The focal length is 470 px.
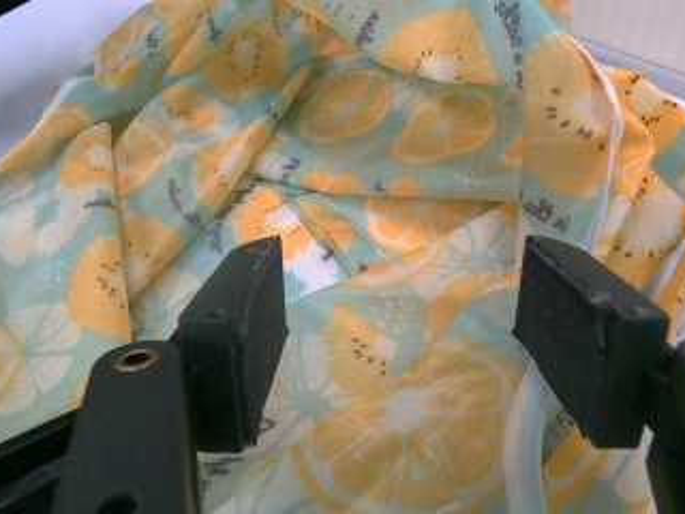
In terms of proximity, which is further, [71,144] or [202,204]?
[71,144]

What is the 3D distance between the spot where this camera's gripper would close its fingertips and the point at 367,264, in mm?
68

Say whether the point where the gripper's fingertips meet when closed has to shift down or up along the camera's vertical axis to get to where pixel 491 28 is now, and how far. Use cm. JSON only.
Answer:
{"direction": "up", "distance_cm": 7.1}

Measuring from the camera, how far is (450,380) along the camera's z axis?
11.0 cm

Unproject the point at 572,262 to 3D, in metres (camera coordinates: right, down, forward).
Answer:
(0.043, 0.001, 0.083)

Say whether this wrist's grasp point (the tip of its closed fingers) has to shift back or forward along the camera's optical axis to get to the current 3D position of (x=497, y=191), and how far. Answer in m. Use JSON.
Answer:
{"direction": "forward", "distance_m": 0.043}

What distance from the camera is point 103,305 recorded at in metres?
0.163

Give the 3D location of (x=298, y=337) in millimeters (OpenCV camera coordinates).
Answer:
(-12, 22, 132)

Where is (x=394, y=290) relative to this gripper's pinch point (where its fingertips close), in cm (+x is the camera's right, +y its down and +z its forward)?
(-0.1, 0.4, 2.9)

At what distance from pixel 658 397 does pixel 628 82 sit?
0.452 ft

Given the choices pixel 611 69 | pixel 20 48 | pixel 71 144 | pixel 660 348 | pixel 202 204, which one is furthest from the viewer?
pixel 20 48

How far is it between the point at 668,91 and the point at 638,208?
10.6 cm

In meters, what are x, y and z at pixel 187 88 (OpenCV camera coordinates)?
(-0.076, -0.083, 0.235)

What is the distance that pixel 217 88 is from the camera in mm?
236

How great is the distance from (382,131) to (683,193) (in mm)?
119

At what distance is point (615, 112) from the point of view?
0.109 metres

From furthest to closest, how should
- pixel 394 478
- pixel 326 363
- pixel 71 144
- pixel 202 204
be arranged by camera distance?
pixel 71 144
pixel 202 204
pixel 326 363
pixel 394 478

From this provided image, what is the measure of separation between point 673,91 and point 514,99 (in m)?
0.089

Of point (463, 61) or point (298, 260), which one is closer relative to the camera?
point (463, 61)

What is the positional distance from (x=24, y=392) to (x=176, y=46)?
0.164 m

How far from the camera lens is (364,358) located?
5.17 inches

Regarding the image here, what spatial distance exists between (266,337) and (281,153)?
0.148m

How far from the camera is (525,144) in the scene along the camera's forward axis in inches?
4.83

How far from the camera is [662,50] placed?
189mm

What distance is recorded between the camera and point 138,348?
7.0 centimetres

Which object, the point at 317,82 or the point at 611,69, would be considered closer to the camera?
the point at 611,69

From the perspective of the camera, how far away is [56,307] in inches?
6.58
